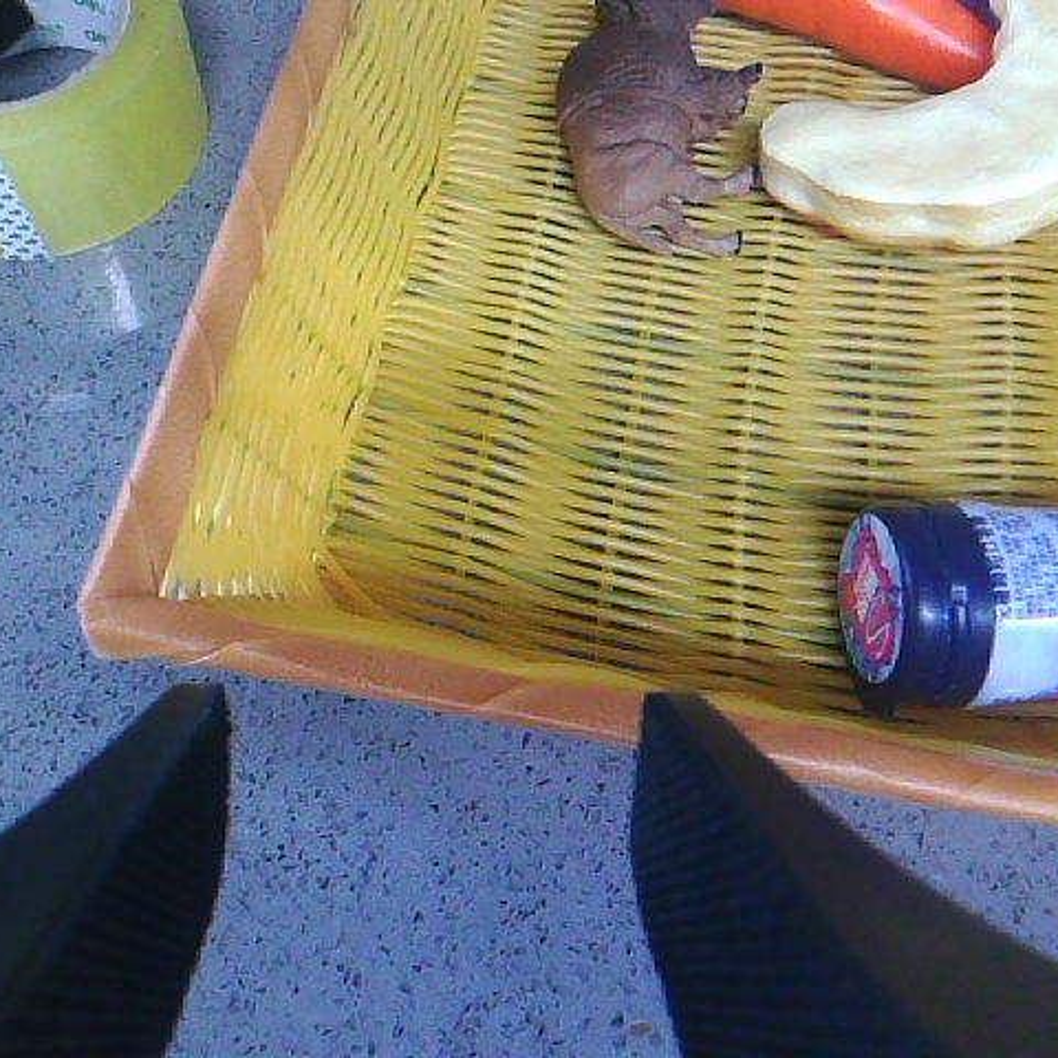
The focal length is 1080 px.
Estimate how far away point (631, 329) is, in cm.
28.5
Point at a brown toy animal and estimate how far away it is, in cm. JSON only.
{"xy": [651, 122], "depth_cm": 28.8}
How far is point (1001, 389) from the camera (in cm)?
27.3
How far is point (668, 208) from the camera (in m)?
0.29
